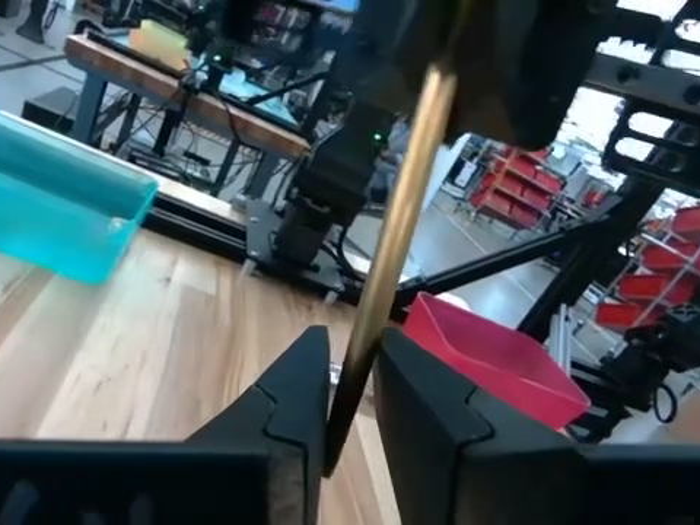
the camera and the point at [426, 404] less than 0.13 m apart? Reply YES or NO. YES.
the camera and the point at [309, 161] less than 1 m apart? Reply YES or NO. YES.
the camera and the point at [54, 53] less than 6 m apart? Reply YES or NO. YES.
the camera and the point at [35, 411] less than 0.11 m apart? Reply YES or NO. NO.
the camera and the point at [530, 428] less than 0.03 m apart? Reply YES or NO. NO.
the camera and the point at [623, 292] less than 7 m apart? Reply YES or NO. YES.
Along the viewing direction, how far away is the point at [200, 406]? Approximately 0.325 m.
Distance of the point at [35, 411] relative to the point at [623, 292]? Approximately 5.058 m.
